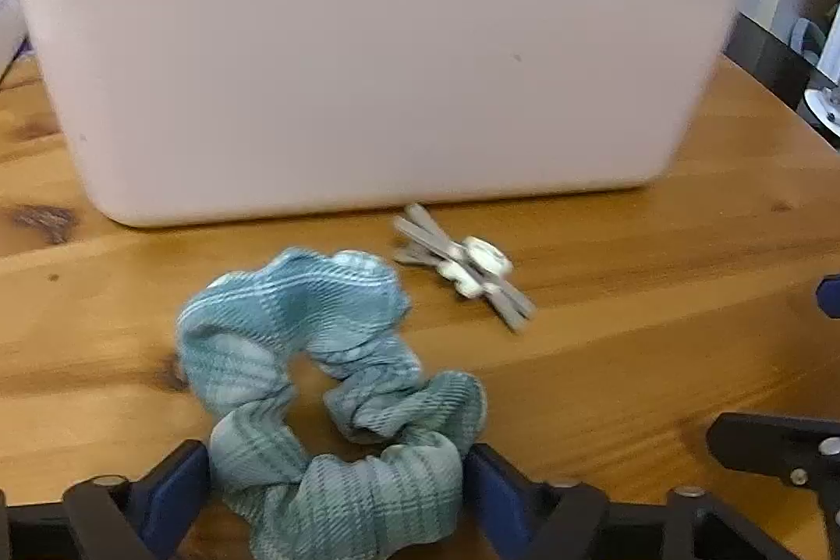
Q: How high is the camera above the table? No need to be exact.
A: The camera is at 16 centimetres.
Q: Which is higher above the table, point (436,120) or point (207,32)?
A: It's point (207,32).
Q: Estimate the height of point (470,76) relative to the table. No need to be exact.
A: Its height is 7 centimetres.
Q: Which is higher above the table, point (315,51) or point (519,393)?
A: It's point (315,51).
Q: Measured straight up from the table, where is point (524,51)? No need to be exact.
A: It's 8 centimetres up.
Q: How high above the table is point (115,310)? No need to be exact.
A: Its height is 0 centimetres.
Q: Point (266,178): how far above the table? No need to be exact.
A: Its height is 3 centimetres.
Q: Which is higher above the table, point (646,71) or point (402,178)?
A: Point (646,71) is higher.
